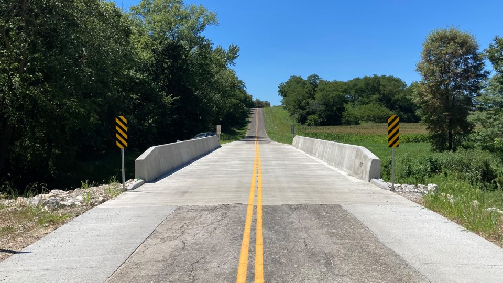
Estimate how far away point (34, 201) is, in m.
9.234
